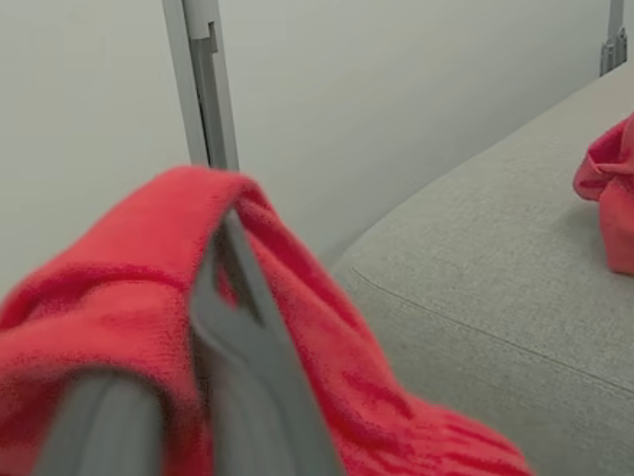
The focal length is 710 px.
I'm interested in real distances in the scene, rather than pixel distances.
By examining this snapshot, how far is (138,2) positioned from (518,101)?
89.6 cm

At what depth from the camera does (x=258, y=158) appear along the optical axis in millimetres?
861

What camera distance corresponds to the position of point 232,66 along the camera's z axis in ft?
2.584

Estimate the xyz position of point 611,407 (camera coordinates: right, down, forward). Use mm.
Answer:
(175, 101, 465)

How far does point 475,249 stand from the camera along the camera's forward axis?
0.582 metres

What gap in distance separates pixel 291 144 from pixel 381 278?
35.2 cm

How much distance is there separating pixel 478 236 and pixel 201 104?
0.344m

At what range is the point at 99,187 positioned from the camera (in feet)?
2.252

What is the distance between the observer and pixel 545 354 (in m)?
0.498

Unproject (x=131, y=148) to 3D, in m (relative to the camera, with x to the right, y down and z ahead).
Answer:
(-0.191, -0.092, 0.707)

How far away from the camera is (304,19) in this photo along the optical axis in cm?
85.8

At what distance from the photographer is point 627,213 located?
507 mm

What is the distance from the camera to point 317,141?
0.947m

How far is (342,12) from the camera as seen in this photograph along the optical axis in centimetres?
91.2

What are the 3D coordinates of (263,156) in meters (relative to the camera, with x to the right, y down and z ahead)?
(-0.065, -0.103, 0.871)
